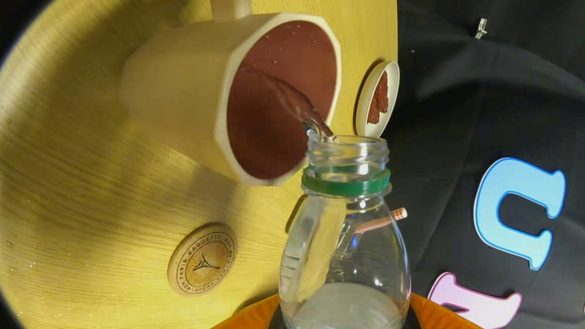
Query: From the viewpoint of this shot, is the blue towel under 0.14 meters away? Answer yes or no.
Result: I don't see the blue towel anywhere in the frame.
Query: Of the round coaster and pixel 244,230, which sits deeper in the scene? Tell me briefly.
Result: Pixel 244,230, by depth.
